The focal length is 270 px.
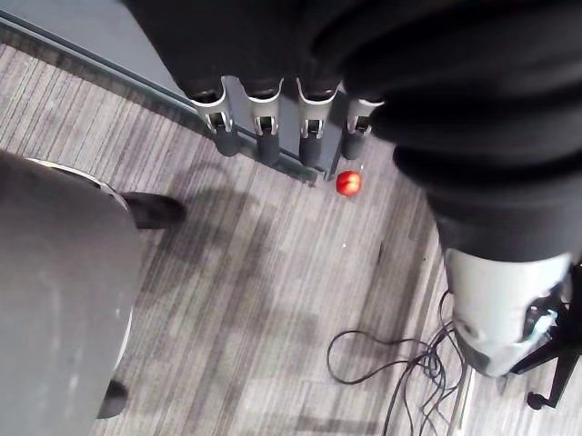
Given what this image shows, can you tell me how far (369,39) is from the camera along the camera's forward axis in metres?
0.06

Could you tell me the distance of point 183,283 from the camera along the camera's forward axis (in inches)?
22.42

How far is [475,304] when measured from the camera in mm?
100

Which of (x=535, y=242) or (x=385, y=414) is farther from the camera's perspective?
(x=385, y=414)

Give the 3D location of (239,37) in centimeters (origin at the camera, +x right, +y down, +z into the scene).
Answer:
(-1.5, -4.7, 6.9)

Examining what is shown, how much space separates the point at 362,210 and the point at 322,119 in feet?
1.98

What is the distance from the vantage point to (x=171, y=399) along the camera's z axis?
0.56m

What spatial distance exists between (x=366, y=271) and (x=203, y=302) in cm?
41.0

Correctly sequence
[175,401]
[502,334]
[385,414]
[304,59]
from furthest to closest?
1. [385,414]
2. [175,401]
3. [502,334]
4. [304,59]

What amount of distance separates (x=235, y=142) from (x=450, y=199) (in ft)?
0.38

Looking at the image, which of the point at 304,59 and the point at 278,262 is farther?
the point at 278,262

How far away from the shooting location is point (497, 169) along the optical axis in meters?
0.06

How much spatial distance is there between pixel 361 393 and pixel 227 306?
16.98 inches

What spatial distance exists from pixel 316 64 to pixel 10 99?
0.65 metres

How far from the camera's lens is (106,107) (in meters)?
0.52

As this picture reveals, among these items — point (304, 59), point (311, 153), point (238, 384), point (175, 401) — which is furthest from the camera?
point (238, 384)

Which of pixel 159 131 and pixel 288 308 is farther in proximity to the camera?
pixel 288 308

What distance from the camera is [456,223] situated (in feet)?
0.26

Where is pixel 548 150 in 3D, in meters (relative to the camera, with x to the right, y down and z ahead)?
(0.049, -0.015, 0.055)

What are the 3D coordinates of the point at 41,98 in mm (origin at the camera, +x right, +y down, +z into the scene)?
(-450, -222, 477)

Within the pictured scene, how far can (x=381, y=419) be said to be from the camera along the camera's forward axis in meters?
0.75

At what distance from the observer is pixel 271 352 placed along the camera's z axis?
2.092 ft

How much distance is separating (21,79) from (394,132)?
0.68 meters
